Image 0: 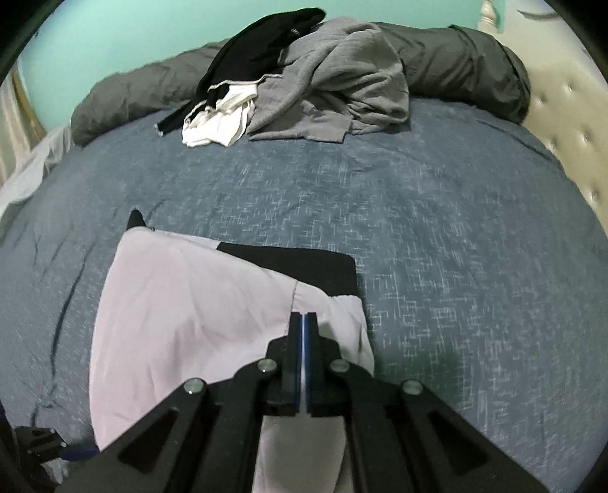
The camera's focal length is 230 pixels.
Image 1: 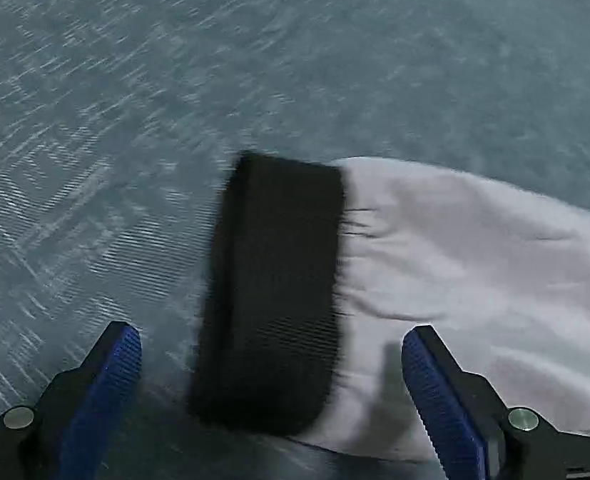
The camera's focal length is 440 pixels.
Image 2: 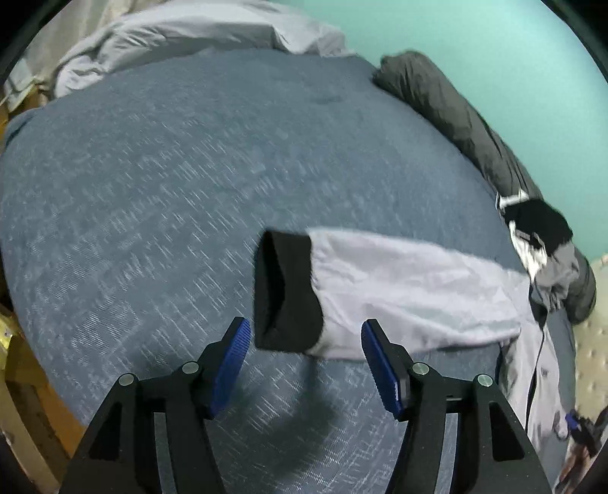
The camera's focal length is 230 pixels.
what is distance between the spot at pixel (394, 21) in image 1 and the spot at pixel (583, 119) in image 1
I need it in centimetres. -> 18.9
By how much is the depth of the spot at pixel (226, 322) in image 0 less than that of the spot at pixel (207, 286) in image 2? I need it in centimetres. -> 2.1
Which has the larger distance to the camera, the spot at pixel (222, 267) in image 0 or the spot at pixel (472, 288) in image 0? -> spot at pixel (472, 288) in image 0
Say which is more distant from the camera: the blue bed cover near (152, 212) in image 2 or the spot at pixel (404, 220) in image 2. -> spot at pixel (404, 220) in image 2
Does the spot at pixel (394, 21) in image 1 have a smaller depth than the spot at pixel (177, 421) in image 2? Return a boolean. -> false
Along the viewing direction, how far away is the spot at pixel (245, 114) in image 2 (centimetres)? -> 26.2
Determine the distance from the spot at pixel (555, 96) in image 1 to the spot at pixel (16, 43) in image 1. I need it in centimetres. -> 36.9
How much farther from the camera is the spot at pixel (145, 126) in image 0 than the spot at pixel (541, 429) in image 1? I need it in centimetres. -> 41.2
